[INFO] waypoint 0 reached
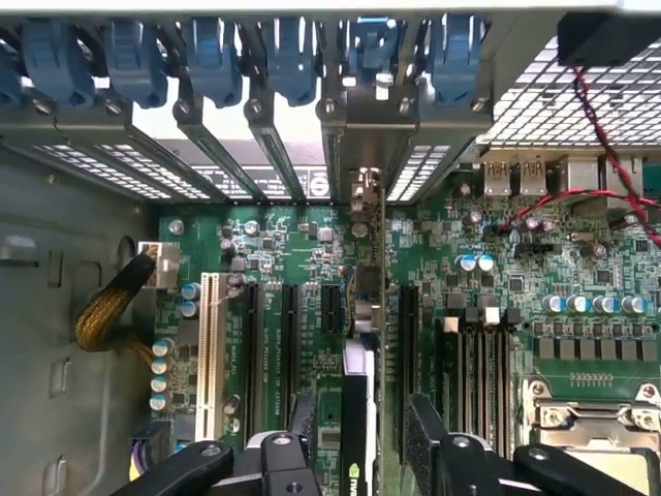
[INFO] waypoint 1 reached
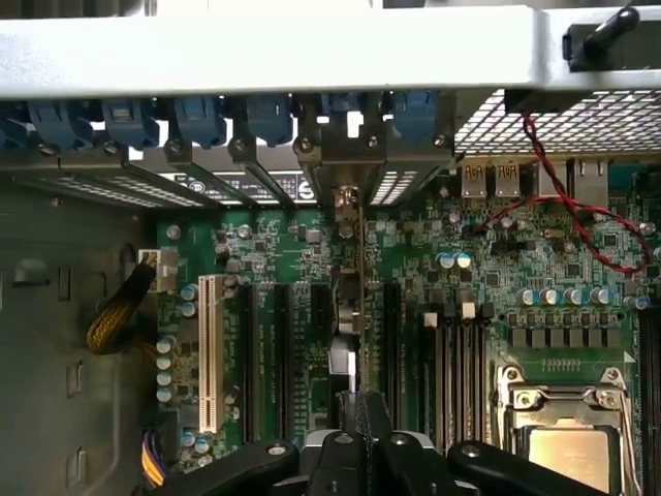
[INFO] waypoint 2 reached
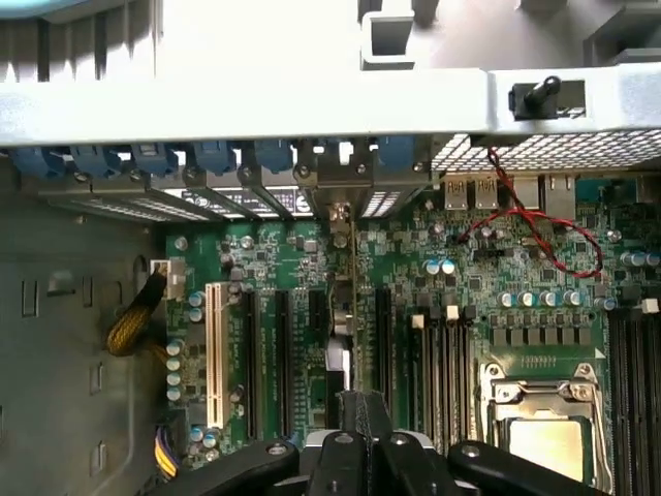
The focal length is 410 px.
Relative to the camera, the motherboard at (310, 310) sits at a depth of 24.9cm.
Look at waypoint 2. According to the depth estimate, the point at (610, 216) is 25.2cm from the camera.
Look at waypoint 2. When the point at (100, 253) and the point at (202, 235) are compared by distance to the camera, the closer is the point at (100, 253).
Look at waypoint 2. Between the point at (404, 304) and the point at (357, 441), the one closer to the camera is the point at (357, 441).
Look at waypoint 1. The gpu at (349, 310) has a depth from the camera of 17.1cm.
